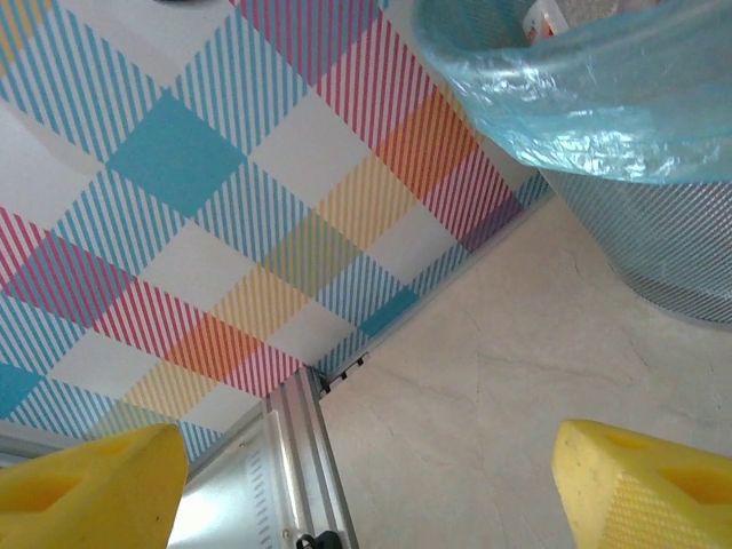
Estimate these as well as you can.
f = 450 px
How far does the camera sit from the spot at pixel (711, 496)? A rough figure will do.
68 millimeters.

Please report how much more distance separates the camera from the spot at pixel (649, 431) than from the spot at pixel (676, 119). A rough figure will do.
178 millimeters.

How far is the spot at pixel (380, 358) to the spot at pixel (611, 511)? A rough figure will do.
463 millimeters.

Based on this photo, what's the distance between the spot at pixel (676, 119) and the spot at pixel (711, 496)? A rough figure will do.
126 millimeters.

